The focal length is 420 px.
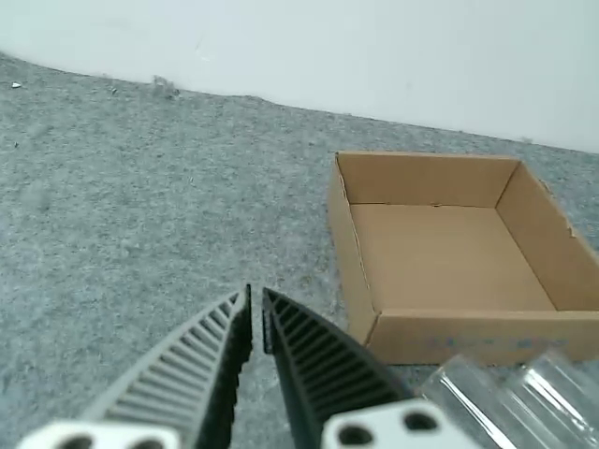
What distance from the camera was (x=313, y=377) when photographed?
9.3 centimetres

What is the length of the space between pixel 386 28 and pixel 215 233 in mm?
326

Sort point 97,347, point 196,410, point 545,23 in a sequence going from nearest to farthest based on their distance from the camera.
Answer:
point 196,410 < point 97,347 < point 545,23

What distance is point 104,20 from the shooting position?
0.545 m

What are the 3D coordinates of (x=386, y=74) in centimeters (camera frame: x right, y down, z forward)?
(11.3, -20.1, 55.2)

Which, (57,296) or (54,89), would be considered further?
(54,89)

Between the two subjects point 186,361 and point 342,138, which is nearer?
point 186,361

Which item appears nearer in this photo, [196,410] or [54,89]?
[196,410]

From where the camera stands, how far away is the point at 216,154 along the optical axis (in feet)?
1.569

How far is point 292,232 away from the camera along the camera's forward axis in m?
0.410

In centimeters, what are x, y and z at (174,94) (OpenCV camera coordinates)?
(-17.0, -18.3, 57.7)

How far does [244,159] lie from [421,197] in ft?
0.663

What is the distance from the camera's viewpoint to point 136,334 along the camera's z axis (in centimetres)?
32.3

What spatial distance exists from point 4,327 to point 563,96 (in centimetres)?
64.5

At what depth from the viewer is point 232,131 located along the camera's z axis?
0.512 metres

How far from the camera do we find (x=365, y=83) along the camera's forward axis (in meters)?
0.565

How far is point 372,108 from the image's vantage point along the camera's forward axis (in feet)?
1.930

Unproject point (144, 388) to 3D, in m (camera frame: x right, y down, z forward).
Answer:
(-0.031, 0.033, 0.086)

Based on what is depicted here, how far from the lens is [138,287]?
0.351 metres

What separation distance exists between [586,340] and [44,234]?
1.476 ft

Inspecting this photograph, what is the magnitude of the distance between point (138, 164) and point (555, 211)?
16.53 inches

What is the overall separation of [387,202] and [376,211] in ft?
0.063

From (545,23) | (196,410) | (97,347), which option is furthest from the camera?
(545,23)
